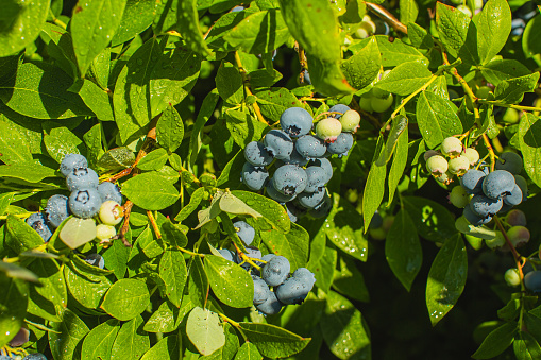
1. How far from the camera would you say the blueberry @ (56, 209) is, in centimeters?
It's roughly 23.8 centimeters from the lens.
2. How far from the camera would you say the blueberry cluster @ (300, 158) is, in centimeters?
It's roughly 25.5 centimeters from the lens.
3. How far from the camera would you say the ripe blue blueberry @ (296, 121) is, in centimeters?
It's roughly 24.6 centimeters from the lens.
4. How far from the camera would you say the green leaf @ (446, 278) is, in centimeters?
It's roughly 31.4 centimeters from the lens.
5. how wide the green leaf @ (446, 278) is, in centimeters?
It measures about 2.1 centimeters.
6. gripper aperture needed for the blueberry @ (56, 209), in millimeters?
It measures about 13 millimeters.
